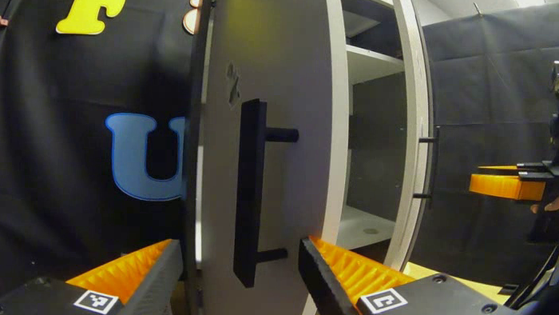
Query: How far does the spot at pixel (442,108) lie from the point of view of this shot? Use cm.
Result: 120.0 centimetres
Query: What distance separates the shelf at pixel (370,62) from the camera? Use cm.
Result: 55.8 centimetres
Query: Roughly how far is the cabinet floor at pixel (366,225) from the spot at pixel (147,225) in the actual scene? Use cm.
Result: 65.9 centimetres
